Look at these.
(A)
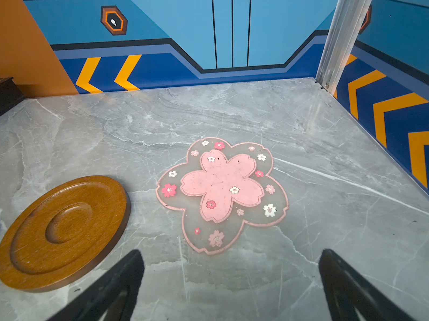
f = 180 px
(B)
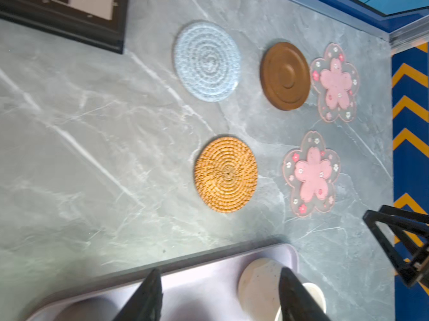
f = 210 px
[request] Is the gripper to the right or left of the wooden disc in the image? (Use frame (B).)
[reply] left
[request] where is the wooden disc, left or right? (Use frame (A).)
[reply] left
